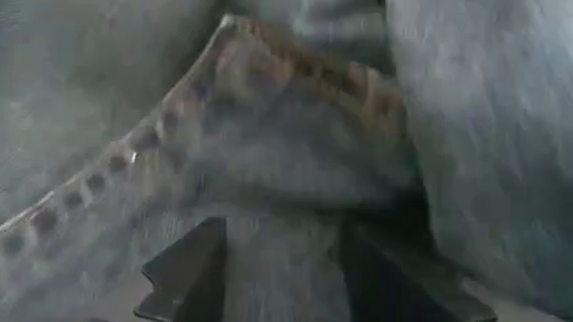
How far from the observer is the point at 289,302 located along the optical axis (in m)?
0.106

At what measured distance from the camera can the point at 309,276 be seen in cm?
10.9

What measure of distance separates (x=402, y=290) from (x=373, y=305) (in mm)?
15

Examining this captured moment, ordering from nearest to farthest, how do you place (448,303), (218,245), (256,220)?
(448,303) → (218,245) → (256,220)

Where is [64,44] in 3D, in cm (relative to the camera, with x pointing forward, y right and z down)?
(11.0, -5.9, -3.1)

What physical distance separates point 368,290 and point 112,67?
85 millimetres

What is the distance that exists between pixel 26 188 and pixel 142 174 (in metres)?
0.028

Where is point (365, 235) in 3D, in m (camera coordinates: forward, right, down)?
(0.093, 0.016, 0.015)

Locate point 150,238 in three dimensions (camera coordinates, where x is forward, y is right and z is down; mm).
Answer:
(105, -34, 19)

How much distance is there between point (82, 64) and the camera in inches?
4.41

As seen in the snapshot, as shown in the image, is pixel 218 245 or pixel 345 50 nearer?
pixel 218 245

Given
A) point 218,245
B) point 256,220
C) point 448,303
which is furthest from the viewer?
point 256,220

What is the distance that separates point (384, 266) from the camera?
0.083 metres

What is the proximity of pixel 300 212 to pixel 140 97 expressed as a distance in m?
0.053

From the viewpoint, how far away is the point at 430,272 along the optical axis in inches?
2.98

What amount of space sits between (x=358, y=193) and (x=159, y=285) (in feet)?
0.196

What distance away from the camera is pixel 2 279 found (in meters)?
0.089

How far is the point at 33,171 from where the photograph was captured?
0.337ft

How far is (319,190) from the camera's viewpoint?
11.3 centimetres

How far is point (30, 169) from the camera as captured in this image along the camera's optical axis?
10.3cm

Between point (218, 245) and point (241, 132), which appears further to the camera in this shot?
point (241, 132)

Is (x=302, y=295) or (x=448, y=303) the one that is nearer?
(x=448, y=303)
